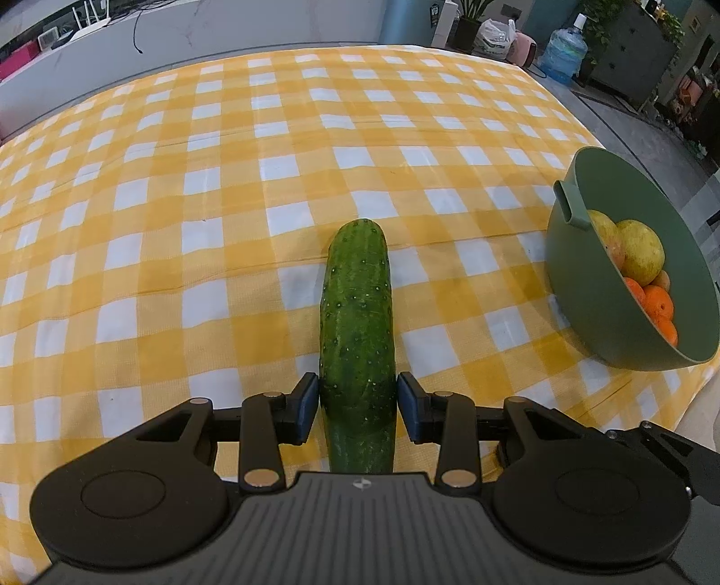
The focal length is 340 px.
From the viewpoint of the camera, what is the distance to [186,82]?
295 mm

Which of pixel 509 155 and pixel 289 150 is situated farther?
pixel 509 155

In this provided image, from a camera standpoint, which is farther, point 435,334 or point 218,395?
point 435,334

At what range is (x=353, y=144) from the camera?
26.8 cm

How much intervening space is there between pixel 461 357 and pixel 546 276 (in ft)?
0.352

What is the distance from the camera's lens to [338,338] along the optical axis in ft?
0.470

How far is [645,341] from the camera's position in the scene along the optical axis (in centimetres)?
14.9

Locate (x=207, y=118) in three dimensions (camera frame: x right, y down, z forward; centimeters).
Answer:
(-14.7, -17.5, 26.4)

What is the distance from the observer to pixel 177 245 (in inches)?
7.82

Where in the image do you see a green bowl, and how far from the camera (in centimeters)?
(580, 305), 18.9 centimeters

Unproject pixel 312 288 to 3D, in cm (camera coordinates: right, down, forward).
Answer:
(-2.9, -0.7, 19.9)

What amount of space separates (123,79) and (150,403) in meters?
1.634

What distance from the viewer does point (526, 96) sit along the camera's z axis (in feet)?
1.311

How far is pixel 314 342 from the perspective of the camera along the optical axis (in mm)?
185

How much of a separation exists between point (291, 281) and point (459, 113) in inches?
11.09

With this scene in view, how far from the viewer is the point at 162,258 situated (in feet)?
0.632

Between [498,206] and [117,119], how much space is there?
400mm

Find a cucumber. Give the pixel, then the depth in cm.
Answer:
(356, 341), 14.1 cm

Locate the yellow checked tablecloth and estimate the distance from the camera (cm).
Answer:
(224,203), 22.0 cm

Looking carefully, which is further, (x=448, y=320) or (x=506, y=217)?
(x=506, y=217)
